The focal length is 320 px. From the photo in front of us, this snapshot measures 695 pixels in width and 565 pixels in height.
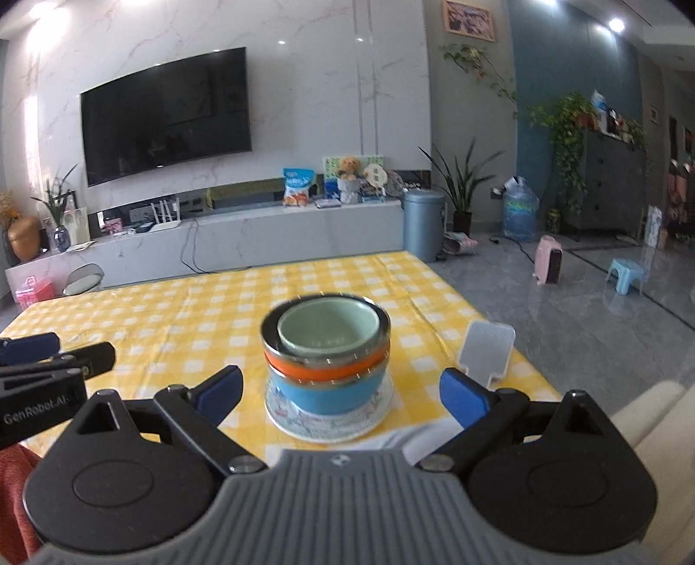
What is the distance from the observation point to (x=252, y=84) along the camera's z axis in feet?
5.241

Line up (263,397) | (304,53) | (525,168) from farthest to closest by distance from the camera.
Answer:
(525,168) → (304,53) → (263,397)

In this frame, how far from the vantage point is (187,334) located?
0.452 m

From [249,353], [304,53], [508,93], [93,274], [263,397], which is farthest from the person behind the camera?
[508,93]

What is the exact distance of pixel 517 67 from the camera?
5.635ft

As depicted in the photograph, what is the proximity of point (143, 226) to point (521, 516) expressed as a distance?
2170 millimetres

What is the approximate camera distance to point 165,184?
1754 millimetres

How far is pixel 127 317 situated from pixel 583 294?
176.0 centimetres

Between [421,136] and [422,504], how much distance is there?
2177mm

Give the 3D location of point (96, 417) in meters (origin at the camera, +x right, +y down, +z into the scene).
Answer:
(-0.068, 0.034, 0.066)

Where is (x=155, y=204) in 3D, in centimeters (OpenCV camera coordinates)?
(-117.9, -56.8, 176.4)

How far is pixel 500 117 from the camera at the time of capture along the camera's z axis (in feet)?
6.192

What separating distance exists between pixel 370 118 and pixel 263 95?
67.0 cm

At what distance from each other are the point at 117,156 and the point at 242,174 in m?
0.858

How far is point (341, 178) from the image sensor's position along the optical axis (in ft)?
5.974

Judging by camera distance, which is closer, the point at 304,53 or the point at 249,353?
the point at 249,353

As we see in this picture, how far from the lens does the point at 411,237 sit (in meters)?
1.748

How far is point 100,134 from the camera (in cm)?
145.1

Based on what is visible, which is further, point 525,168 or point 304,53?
point 525,168

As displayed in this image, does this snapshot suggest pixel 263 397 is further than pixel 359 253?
No

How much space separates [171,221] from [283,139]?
0.838m

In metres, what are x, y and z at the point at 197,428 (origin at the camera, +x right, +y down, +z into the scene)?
(-0.035, 0.033, 0.069)

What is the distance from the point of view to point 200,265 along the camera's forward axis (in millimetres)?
1757
